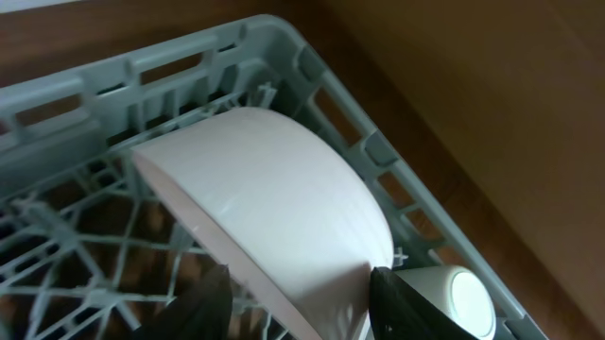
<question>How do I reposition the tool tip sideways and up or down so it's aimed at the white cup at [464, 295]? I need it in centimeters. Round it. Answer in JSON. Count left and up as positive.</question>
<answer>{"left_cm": -12, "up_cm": -11}</answer>
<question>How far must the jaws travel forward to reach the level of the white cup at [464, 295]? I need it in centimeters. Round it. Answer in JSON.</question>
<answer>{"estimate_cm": 10}</answer>
